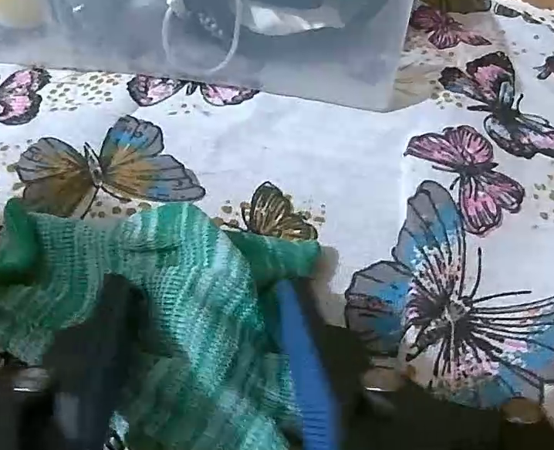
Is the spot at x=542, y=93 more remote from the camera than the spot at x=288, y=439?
yes
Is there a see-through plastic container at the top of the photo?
Yes, there is.
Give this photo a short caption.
Green knit on butterfly-print cloth
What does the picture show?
A crumpled green striped knit item lies on a white cloth printed with butterflies, with a translucent plastic container behind it and dark, blurry gripper parts in the foreground.
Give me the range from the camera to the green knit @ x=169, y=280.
roughly 11.5 centimeters
